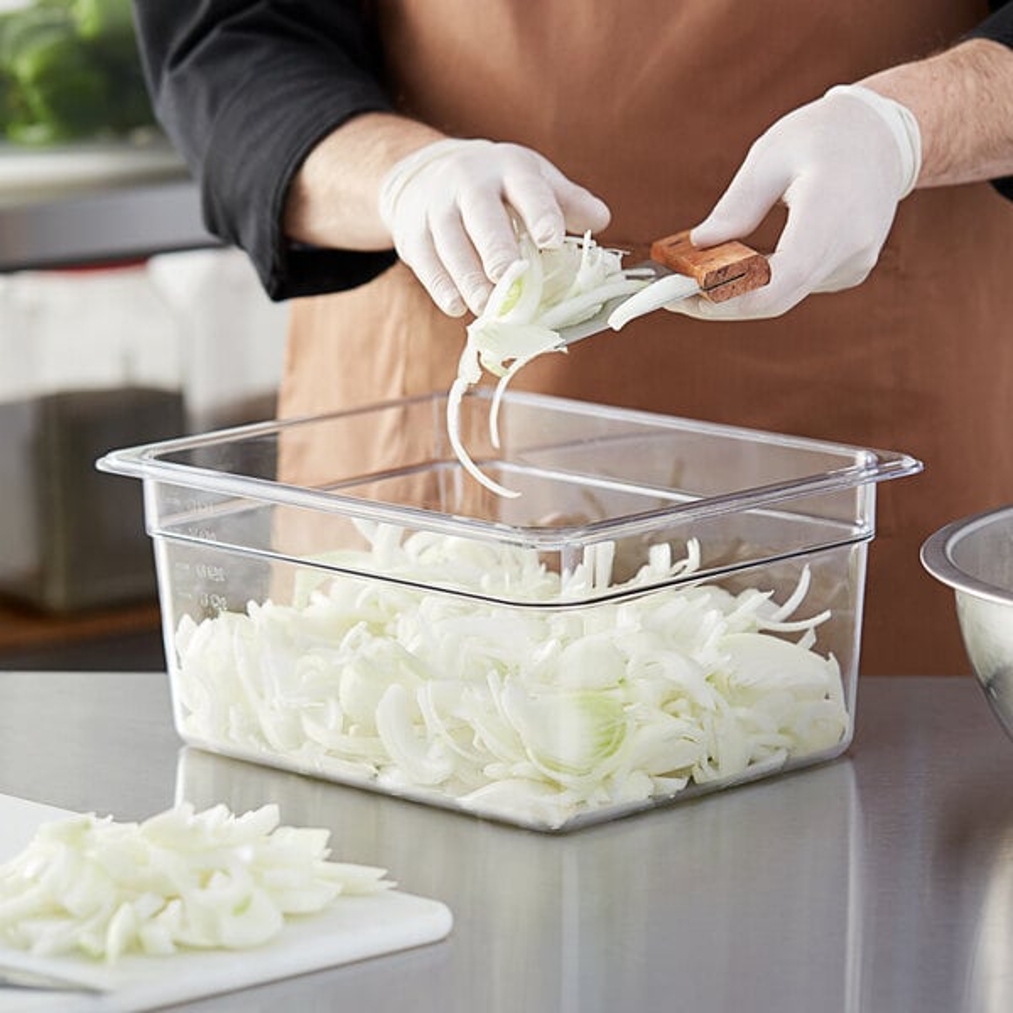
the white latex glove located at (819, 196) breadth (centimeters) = 8.5
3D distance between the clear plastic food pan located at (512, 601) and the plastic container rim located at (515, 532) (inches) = 1.7
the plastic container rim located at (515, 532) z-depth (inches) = 58.7
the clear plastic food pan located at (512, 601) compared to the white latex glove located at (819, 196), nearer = clear plastic food pan
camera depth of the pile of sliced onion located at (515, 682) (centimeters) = 151.7
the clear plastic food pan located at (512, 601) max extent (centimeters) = 33.3
